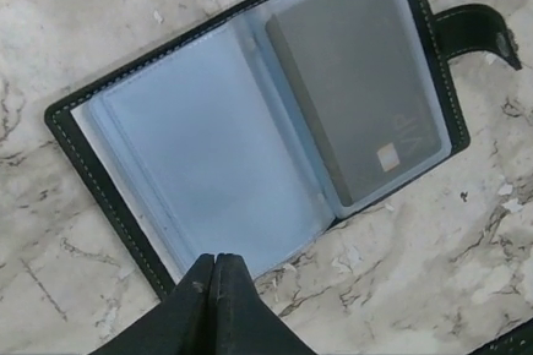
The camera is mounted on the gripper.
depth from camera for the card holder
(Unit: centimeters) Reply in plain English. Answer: Depth: 21.4 centimetres.
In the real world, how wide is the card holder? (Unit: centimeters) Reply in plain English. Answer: roughly 9.9 centimetres
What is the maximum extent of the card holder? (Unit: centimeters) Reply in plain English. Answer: Roughly 17.3 centimetres at its longest.
